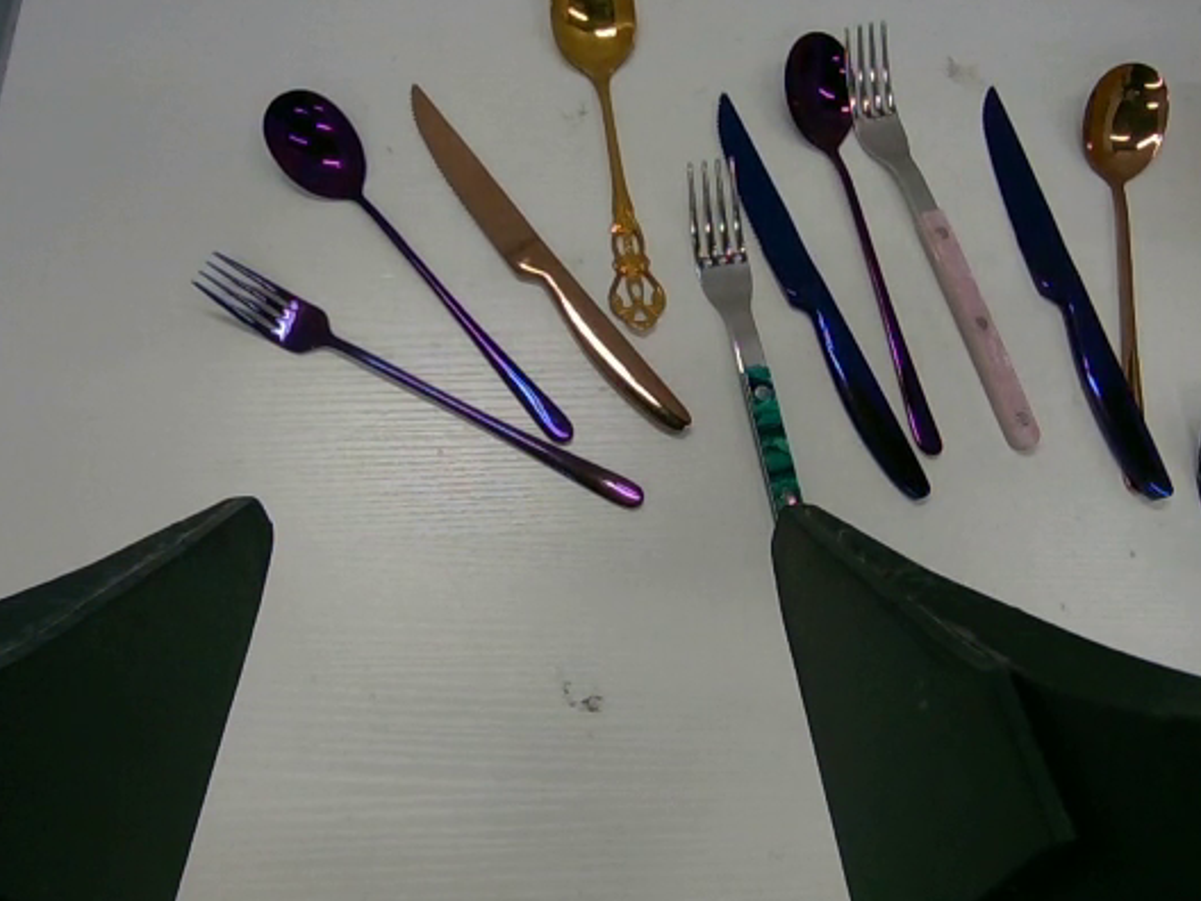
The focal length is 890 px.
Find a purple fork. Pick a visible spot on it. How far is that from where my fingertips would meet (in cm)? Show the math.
Where the fingertips would meet: pixel (519, 520), depth ~ 14.9 cm
Purple fork: pixel (251, 296), depth ~ 39.4 cm
Forward = object depth - fingertip depth = 39.4 - 14.9 = 24.5 cm
Right of the fingertips ~ -12.8 cm
Down from the fingertips ~ -7.1 cm
Total distance = sqrt(forward**2 + right**2 + down**2) = sqrt(24.5**2 + (-12.8)**2 + (-7.1)**2) = 28.5 cm
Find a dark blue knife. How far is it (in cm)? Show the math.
Location: (1049, 262)
Opposite edges: (983, 113), (1155, 497)
Span in pixels = sqrt((1155 - 983)**2 + (497 - 113)**2) = 421 px
Real span ~ 19.8 cm
Distance = focal length * real span / span in pixels = 890 * 19.8 / 421 = 41.9 cm
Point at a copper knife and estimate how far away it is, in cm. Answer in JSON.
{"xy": [499, 217], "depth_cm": 41.0}
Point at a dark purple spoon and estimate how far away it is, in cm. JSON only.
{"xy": [817, 92], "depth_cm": 41.5}
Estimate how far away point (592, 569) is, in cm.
36.4
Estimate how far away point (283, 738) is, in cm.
34.2
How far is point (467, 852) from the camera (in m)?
0.331
